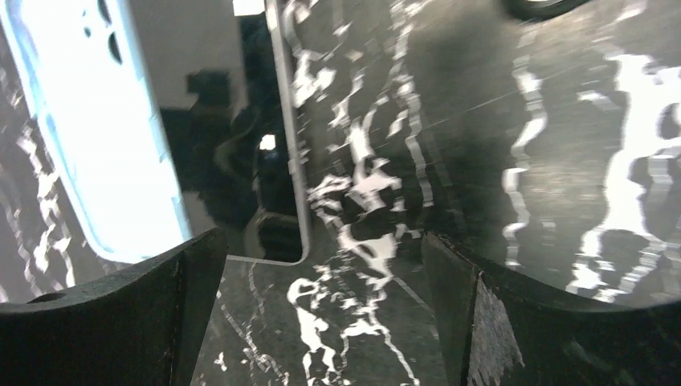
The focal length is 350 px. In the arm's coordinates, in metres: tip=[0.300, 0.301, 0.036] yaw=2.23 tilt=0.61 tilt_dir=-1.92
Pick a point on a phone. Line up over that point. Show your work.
Phone: at (71, 38)
Where the gripper would land: (339, 218)
Gap right in the image ≈ -0.140 m
Gap up in the image ≈ 0.083 m
Image right, in the arm's axes = (cos(yaw), sin(yaw)) = (cos(2.23), sin(2.23)) = (-0.612, 0.790)
Image up, in the arm's axes = (-sin(yaw), cos(yaw)) = (-0.790, -0.612)
Move = gap right * image right + gap up * image up = -0.140 * (-0.612, 0.790) + 0.083 * (-0.790, -0.612) = (0.020, -0.161) m
Target = tip + move = (0.300, 0.301) + (0.020, -0.161) = (0.320, 0.140) m
Length of the move = sqrt(0.020^2 + (-0.161)^2) = 0.162 m
Lined up before moving (within 0.02 m)? 0.162 >= 0.02, so no
